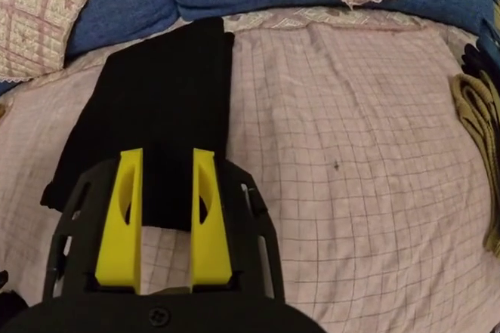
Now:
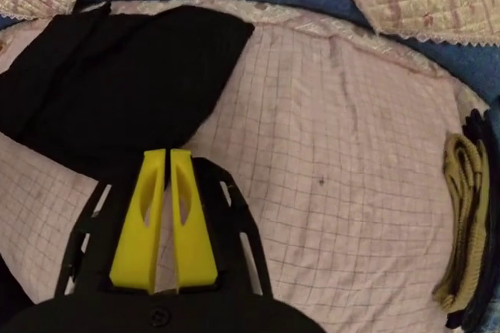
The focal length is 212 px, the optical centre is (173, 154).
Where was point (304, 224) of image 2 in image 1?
[329, 214]
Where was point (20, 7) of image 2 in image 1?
[15, 70]
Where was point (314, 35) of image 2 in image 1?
[291, 28]
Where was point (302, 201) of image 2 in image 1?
[322, 191]
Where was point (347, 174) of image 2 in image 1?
[360, 150]
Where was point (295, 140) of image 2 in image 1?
[298, 132]
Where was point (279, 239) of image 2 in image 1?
[307, 237]
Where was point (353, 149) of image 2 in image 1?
[359, 124]
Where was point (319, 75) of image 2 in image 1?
[306, 64]
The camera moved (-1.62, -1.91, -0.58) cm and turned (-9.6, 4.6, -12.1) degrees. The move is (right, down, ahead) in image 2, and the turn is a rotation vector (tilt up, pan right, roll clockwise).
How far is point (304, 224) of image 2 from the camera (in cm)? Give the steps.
In image 1: (329, 214)
Lens distortion: too large to triangulate
Depth ≈ 21.6 cm
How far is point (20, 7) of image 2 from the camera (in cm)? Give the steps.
In image 1: (15, 70)
Lens distortion: too large to triangulate
Depth ≈ 53.9 cm
